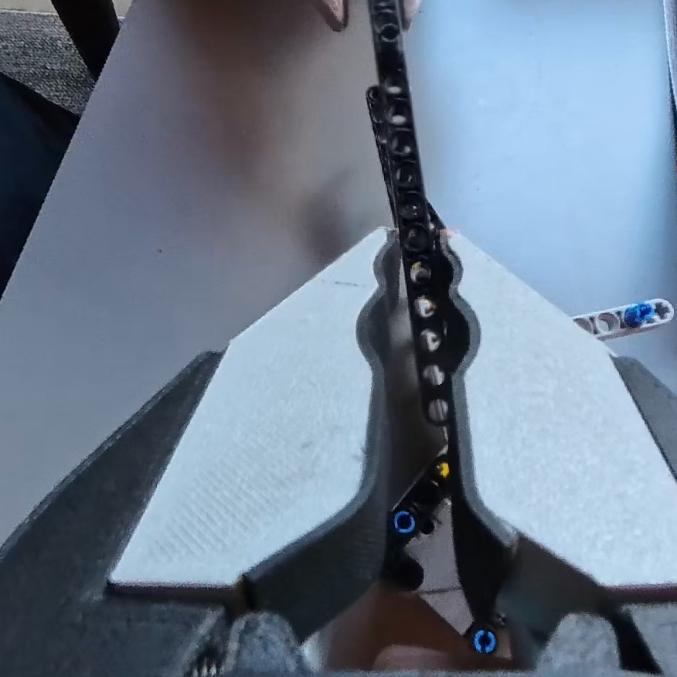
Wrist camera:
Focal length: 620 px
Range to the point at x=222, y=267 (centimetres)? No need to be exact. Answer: About 23 centimetres
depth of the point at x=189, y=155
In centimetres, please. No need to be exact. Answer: About 25 centimetres
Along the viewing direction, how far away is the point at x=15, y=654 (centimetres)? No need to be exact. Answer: About 6 centimetres
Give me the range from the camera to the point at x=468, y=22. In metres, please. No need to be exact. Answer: About 0.25 metres
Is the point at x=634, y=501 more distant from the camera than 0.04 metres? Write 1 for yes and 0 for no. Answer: 1
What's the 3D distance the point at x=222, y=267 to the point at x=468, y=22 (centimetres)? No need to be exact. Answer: About 15 centimetres
